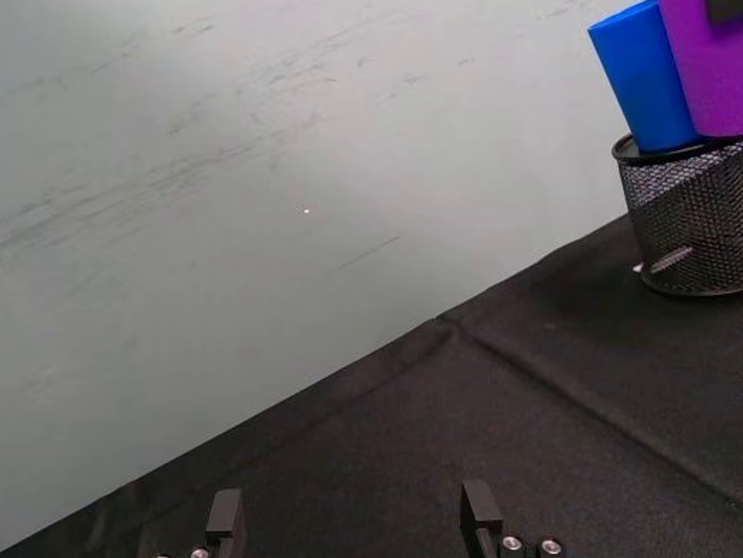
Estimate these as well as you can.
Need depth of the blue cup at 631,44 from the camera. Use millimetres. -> 306 mm
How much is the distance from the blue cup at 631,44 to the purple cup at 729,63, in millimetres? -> 48 mm
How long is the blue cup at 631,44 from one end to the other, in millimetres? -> 84 mm
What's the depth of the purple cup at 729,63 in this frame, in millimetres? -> 287 mm
